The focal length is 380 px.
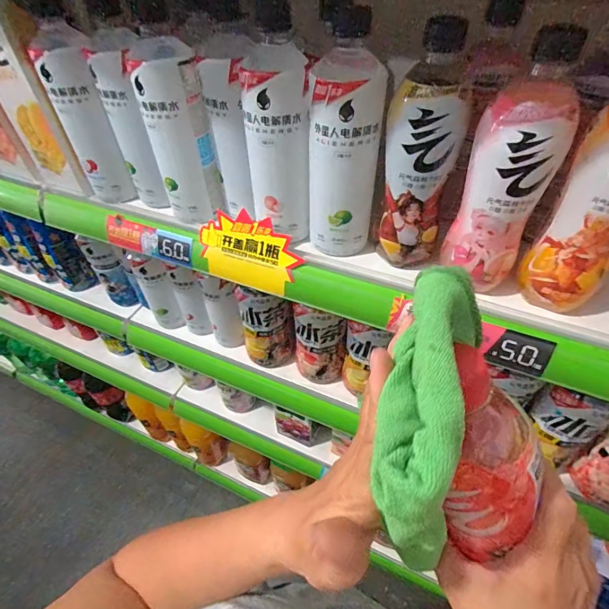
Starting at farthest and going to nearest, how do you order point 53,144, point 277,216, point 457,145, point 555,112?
point 53,144
point 277,216
point 457,145
point 555,112

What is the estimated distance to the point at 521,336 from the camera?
13.78 inches

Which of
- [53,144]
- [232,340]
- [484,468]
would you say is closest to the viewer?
[484,468]

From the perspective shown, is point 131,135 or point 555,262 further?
point 131,135

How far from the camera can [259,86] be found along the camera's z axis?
1.082 feet

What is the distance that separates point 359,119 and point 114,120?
30.7 cm

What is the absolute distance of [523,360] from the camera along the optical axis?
13.98 inches

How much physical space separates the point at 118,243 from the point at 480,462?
52.7cm

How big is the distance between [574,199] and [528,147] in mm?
62

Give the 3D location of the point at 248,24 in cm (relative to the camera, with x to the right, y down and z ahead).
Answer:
(-4.9, -24.7, 33.5)

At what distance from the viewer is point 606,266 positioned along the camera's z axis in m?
0.321

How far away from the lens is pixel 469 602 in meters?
0.215

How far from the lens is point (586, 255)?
30.8cm

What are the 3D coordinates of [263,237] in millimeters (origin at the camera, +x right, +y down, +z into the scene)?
(-46, -75, 423)

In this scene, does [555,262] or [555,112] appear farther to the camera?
[555,262]

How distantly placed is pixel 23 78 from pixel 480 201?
545 millimetres

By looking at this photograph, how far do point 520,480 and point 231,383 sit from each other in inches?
31.07

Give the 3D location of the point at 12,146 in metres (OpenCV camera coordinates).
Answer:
(-0.448, -0.242, 0.584)

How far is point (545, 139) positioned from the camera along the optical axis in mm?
264

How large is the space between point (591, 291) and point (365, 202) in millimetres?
223

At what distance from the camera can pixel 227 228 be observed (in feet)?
1.447

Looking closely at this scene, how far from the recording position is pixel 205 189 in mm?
454

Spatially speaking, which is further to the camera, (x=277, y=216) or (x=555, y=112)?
(x=277, y=216)
